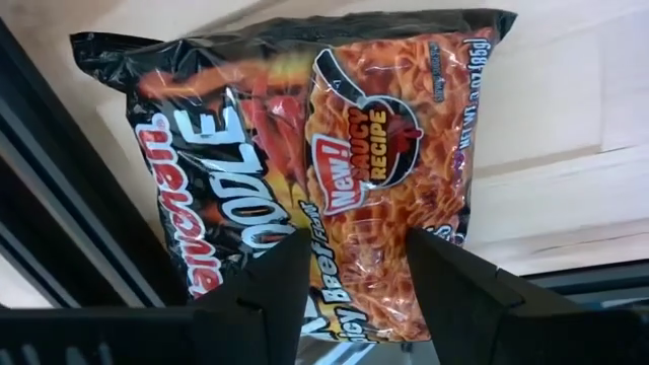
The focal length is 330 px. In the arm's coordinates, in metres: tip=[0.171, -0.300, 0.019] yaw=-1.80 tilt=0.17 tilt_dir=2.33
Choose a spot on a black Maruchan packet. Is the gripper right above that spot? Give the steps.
Black Maruchan packet: at (302, 117)
Spot straight below the gripper: (357, 242)
Offset right in the picture: about -0.015 m
Offset up in the picture: about 0.044 m
Picture right, in the arm's axes = (cos(yaw), sin(yaw)) = (cos(-1.80), sin(-1.80)) = (-0.227, -0.974)
Picture up, in the arm's axes = (-sin(yaw), cos(yaw)) = (0.974, -0.227)
Move = offset right * picture right + offset up * picture up = -0.015 * (-0.227, -0.974) + 0.044 * (0.974, -0.227) = (0.046, 0.005) m
Goal = tip + move = (0.171, -0.300) + (0.046, 0.005) = (0.217, -0.295) m
Distance to move = sqrt(0.046^2 + 0.005^2) = 0.046 m
Lined up (within 0.02 m)? 0.046 >= 0.02, so no
